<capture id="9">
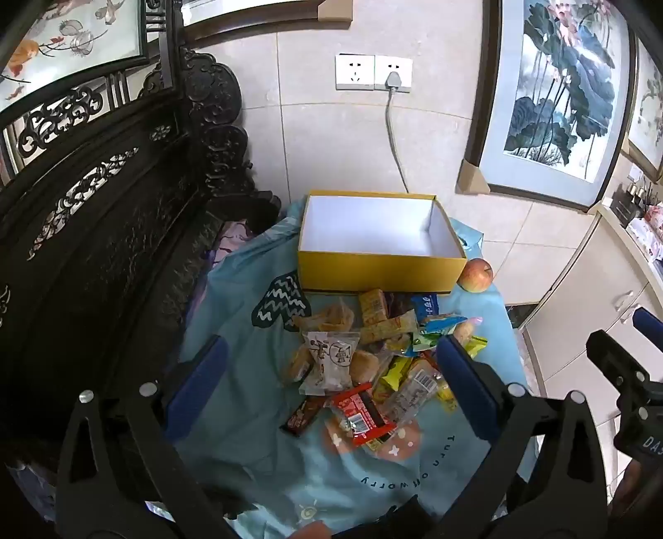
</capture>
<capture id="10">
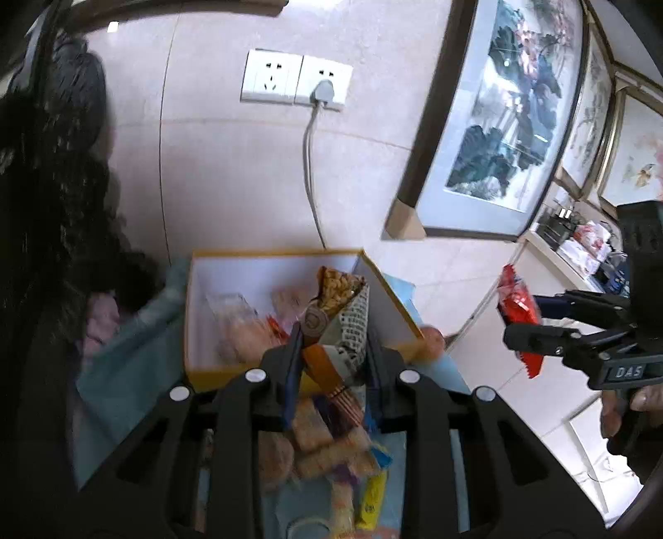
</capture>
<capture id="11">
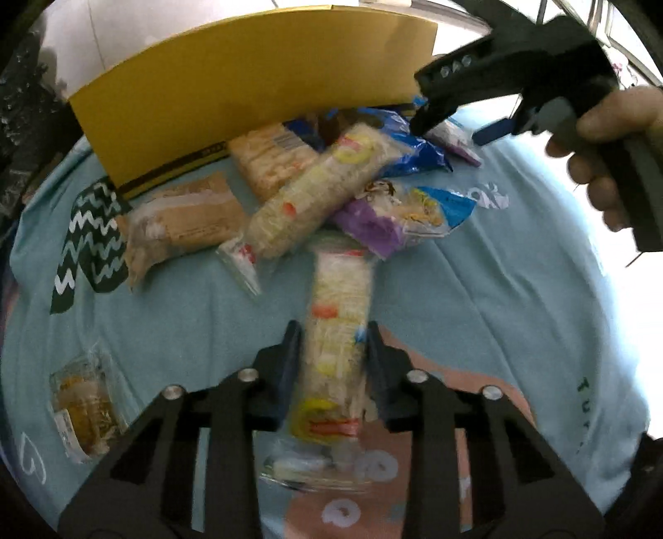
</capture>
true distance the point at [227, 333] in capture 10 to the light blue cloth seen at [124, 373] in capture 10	19.3 cm
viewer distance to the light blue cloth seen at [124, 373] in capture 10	26.8 cm
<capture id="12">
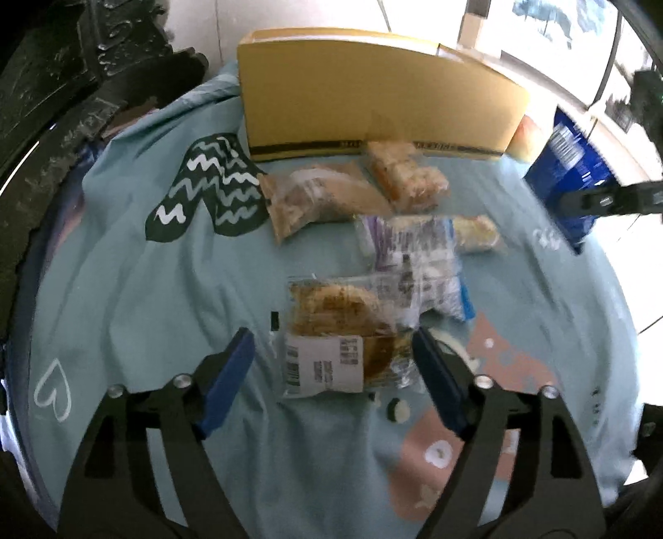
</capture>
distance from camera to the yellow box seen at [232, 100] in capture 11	15.5 cm
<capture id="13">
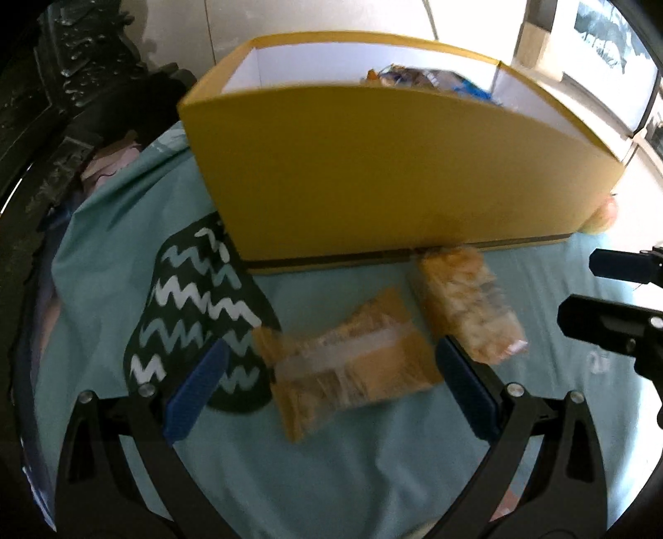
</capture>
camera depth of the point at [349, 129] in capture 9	54.4 cm
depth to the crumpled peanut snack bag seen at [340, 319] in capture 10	9.9 cm
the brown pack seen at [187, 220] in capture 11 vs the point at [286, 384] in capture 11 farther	The brown pack seen at [187, 220] in capture 11
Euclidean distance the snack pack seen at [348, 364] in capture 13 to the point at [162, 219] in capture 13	17.0 cm
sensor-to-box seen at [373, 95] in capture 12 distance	18.8 cm
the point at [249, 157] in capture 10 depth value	38.0 cm
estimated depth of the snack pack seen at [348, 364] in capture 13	11.0 cm
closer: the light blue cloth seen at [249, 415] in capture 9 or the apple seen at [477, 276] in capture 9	The light blue cloth
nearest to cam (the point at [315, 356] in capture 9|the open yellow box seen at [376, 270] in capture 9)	The point at [315, 356] in capture 9
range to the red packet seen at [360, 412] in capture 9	31.2 cm
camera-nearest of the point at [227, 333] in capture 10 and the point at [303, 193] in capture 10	The point at [227, 333] in capture 10
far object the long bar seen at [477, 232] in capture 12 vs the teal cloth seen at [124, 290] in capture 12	The long bar
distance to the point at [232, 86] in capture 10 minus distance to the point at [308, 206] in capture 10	-18.4 cm
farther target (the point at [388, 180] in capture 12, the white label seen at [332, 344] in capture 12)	The point at [388, 180] in capture 12
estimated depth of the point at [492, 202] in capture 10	61.2 cm
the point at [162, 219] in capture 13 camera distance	16.5 cm
